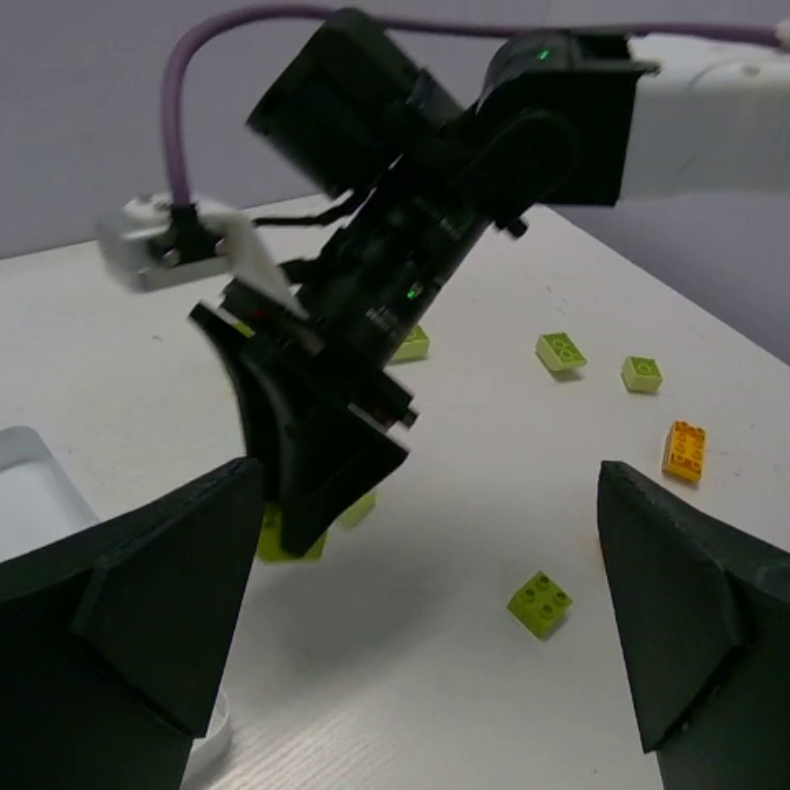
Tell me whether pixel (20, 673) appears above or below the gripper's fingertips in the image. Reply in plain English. In the image, pixel (20, 673) is below the gripper's fingertips.
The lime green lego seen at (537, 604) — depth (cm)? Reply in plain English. I'd estimate 45.2cm.
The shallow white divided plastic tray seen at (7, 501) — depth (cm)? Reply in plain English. I'd estimate 44.0cm.
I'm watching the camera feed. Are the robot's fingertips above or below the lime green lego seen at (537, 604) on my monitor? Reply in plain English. In the photo, the robot's fingertips are above the lime green lego seen at (537, 604).
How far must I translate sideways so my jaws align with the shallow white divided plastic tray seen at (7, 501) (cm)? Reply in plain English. Around 30.0cm left.
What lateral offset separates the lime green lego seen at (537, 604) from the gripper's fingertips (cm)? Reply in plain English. Should be 6.6cm right.
